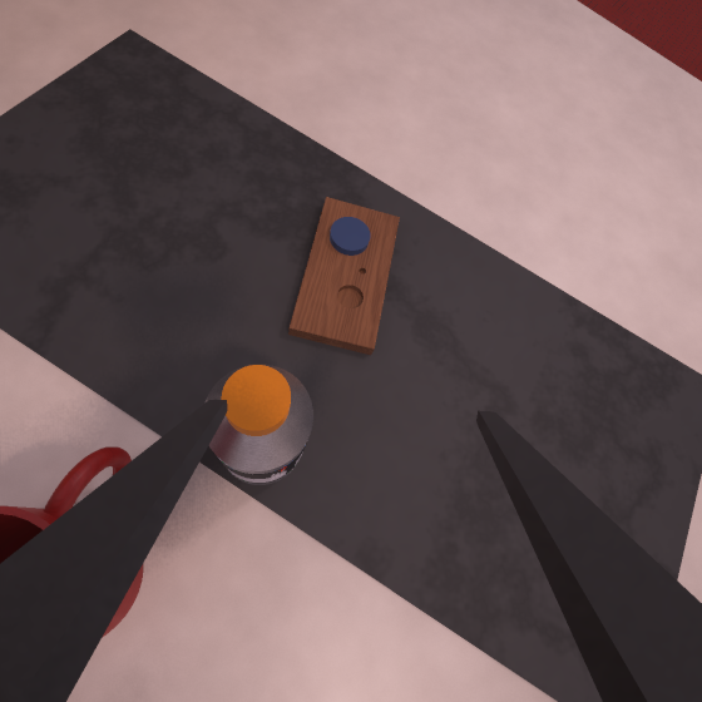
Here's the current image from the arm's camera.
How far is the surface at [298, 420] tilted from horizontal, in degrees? 57°
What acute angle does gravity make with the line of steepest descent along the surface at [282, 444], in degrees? 33°
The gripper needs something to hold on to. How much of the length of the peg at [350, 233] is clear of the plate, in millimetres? 7 mm
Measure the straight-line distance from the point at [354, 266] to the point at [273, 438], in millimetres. 184 mm
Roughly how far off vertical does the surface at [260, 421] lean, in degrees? 89°
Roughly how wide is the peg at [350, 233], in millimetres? 32 mm
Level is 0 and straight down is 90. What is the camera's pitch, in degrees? 67°
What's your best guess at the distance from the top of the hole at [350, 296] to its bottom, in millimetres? 6 mm
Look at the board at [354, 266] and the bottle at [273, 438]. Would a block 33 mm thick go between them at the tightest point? yes
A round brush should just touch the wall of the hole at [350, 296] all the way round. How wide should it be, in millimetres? 21 mm
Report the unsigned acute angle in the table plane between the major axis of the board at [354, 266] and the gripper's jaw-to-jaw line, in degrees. 81°
